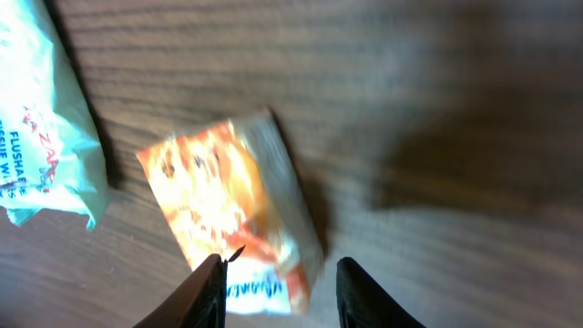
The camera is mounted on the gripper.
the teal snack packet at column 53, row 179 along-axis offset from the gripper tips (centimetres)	4.9
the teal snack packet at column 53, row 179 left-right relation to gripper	left
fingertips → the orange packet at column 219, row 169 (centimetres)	4.1
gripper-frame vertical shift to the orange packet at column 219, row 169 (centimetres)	up: 2.6
